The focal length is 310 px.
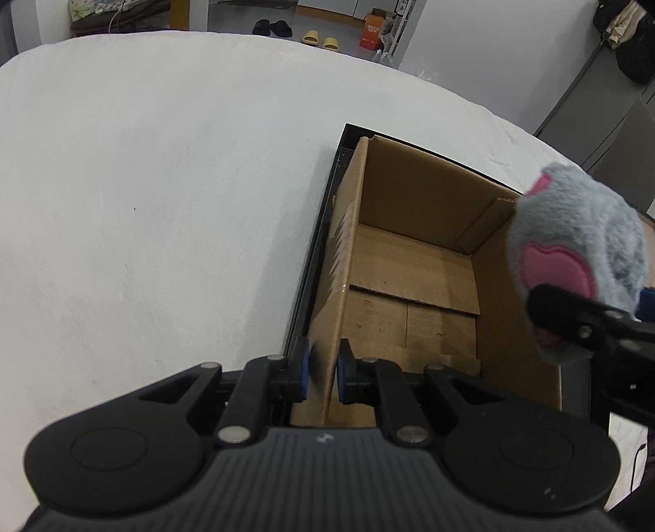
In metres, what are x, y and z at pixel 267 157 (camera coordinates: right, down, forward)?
(-0.059, -0.123, 0.310)

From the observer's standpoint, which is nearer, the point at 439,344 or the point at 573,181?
the point at 573,181

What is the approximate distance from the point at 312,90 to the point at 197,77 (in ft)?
0.60

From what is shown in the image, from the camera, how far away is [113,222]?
0.23 metres

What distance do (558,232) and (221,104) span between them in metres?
0.40

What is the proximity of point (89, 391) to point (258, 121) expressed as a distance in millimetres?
338

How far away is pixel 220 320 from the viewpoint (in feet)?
0.71

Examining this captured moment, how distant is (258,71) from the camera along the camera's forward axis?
0.41 metres

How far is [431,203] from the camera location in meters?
0.23

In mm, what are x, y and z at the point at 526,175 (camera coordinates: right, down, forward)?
(366, -174, 443)

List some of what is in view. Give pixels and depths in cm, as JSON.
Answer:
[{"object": "white-covered table", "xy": [143, 184], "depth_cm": 26.0}]

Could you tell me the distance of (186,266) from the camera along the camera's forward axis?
0.23 metres

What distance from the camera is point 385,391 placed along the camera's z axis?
80 millimetres

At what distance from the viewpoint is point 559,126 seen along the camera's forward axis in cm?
110.2

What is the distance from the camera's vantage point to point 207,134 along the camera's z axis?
0.31 metres

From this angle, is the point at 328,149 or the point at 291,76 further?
the point at 291,76

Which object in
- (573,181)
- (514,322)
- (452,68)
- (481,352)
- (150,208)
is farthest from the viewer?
(452,68)

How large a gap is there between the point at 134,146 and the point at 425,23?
137.3 centimetres
